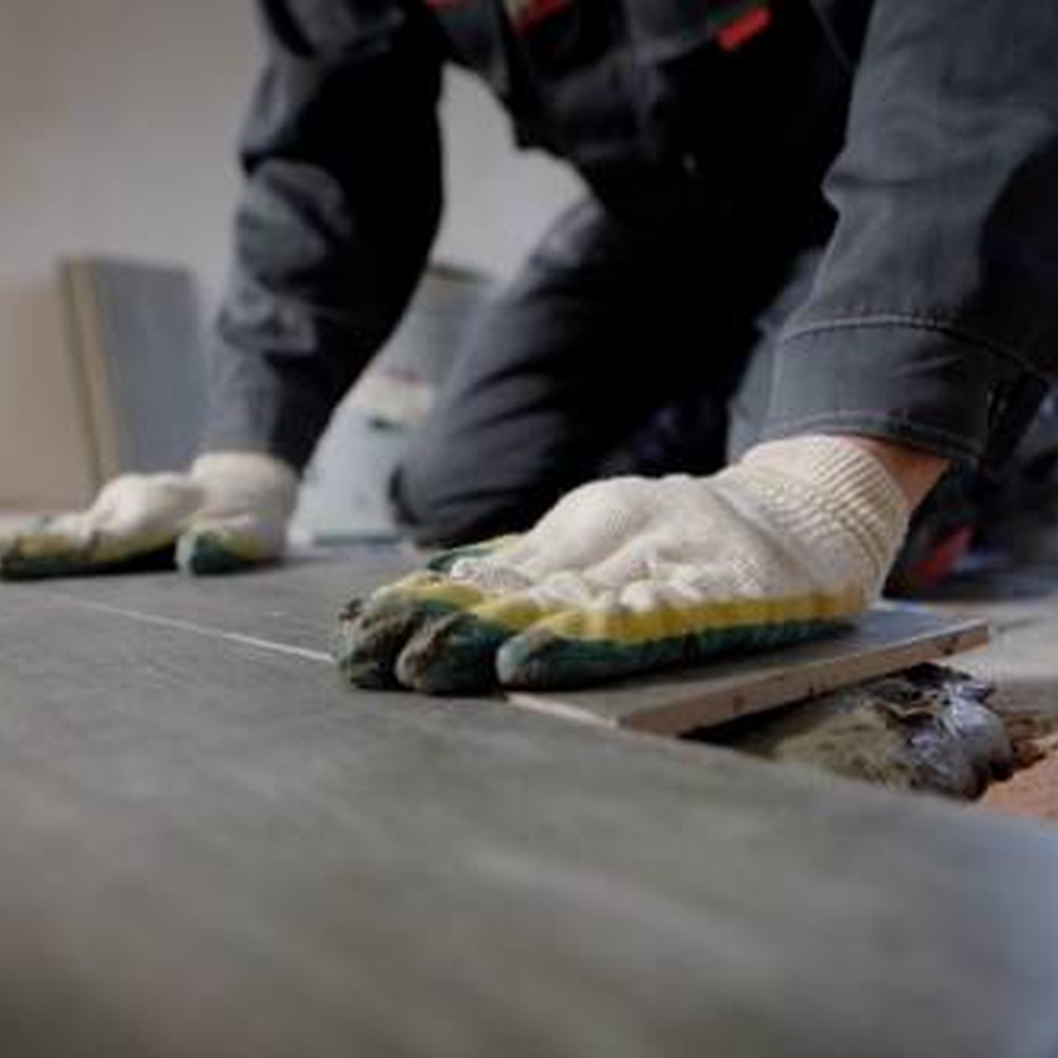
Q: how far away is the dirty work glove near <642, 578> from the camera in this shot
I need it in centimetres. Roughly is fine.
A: 43 centimeters
